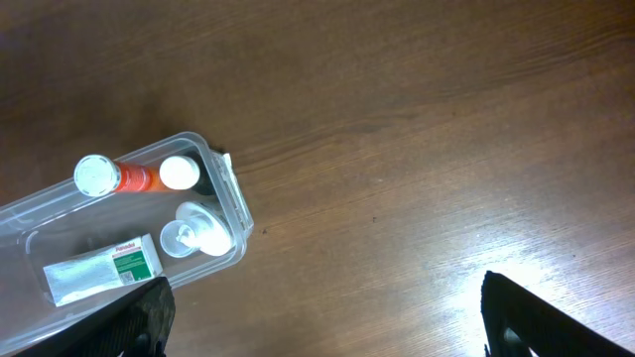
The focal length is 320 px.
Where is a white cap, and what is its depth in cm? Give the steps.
Location: (180, 172)
Edges: (160, 172), (199, 172)
Size in the image = 199 - 160 = 39 px
Real size ≈ 3.4 cm
Distance from the camera = focal length × real size / size in the image = 320 × 3.4 / 39 = 27.9 cm
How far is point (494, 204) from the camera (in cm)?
38.7
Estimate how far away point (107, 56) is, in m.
0.40
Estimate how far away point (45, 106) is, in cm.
40.6
